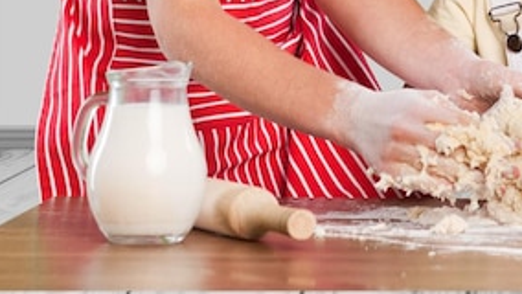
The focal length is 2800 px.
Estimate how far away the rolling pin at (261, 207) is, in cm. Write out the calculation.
Opposite edges: (201, 204), (316, 228)
Real size ~ 9.9 cm
Size in the image = sqrt((316 - 201)**2 + (228 - 204)**2) = 117 px
Depth = focal length * real size / size in the image = 2800 * 9.9 / 117 = 236.9 cm
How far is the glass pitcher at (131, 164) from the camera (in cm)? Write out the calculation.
Opposite edges: (139, 67), (139, 244)
Real size ~ 14.8 cm
Size in the image = 244 - 67 = 177 px
Depth = focal length * real size / size in the image = 2800 * 14.8 / 177 = 234.1 cm
